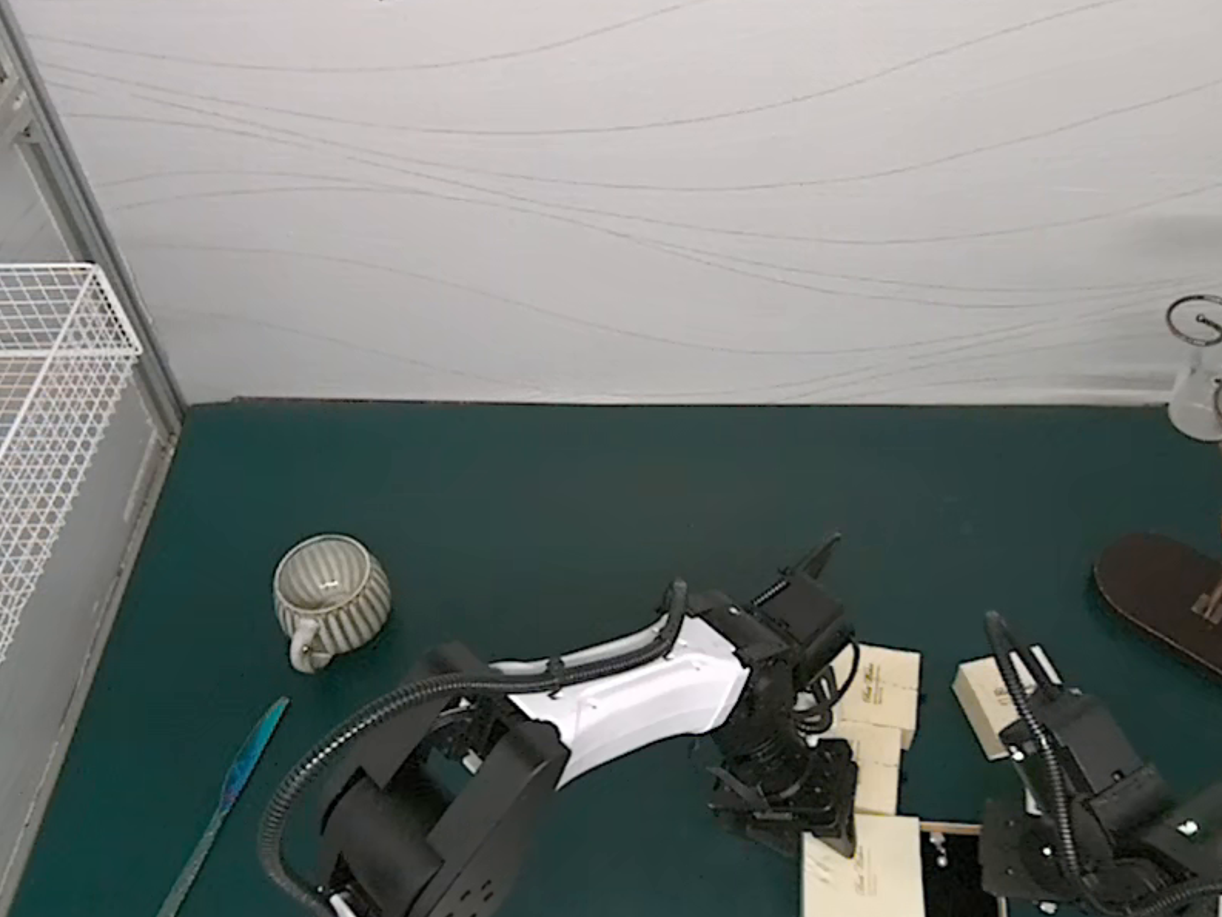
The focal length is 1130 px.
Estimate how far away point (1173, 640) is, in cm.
103.5
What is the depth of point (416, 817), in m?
0.548
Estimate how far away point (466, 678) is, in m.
0.558
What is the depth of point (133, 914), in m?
0.880
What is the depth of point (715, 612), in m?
0.724
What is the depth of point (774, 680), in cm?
71.4
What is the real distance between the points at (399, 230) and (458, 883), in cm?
73.5
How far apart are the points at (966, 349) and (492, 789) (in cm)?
86.5
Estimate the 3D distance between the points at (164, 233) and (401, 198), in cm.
23.8
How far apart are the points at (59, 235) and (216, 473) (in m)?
0.276
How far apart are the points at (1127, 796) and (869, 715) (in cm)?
32.2
